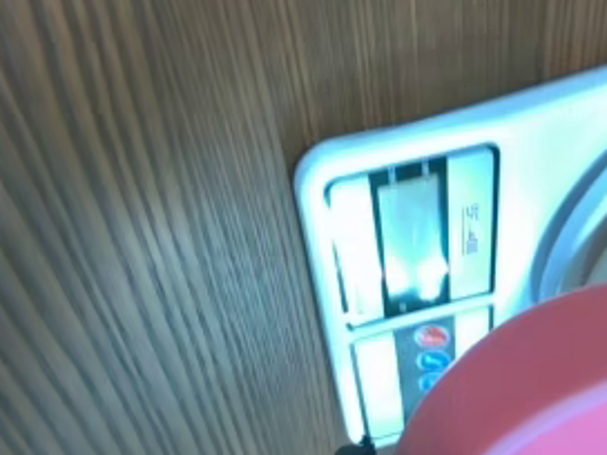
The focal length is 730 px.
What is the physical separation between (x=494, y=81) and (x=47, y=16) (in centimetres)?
13.1

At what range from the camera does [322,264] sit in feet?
0.765

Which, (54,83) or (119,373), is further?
(119,373)

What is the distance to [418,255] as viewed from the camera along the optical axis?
9.40 inches

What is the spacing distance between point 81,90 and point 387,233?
0.098 m

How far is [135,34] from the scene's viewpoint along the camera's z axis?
18.9 centimetres

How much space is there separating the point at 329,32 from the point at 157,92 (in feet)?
0.162

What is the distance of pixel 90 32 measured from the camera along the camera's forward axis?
185 millimetres

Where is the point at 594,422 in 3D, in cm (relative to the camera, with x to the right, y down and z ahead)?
(4.3, 2.9, 10.2)

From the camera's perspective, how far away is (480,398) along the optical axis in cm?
8.2

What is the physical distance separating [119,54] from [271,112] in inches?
1.76

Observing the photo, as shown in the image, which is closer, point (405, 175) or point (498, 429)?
point (498, 429)

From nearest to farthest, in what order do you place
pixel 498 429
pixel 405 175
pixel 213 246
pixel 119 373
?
pixel 498 429, pixel 405 175, pixel 213 246, pixel 119 373

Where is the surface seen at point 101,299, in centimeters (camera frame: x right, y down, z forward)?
(-6.2, 2.3, 23.7)

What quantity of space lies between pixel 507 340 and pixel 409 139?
0.127m

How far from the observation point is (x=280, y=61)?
0.669 ft

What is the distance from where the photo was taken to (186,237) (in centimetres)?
23.2

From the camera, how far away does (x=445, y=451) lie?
7.7 centimetres

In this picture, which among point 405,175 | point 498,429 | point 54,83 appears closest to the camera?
point 498,429

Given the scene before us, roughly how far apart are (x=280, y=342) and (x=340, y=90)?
10.3cm

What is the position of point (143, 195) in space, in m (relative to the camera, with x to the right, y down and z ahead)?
(-0.045, -0.009, 0.218)

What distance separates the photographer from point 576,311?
8.9 centimetres

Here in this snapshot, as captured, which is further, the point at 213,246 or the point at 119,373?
the point at 119,373
